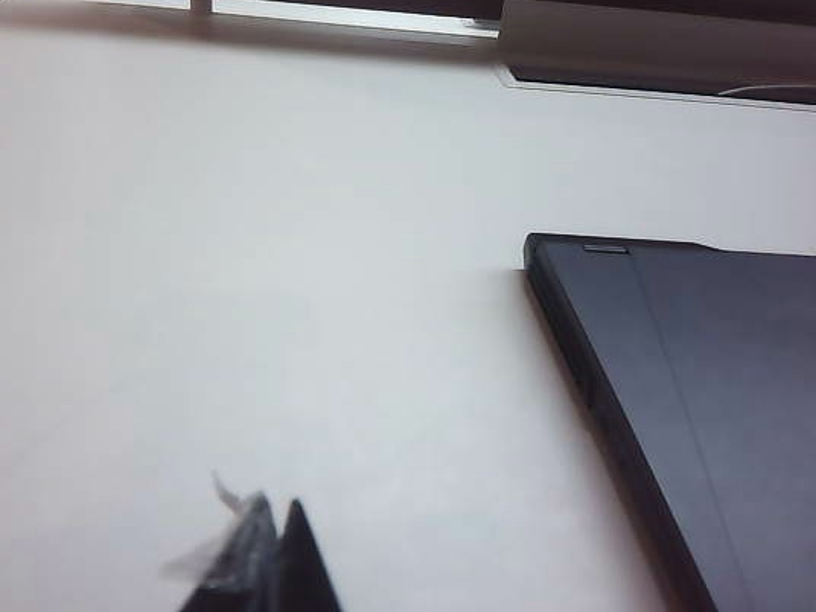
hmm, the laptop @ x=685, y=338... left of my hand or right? right
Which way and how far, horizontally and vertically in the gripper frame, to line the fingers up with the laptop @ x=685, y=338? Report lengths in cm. right by 16.8, then down by 11.5
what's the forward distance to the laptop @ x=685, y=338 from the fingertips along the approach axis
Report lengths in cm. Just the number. 20.0
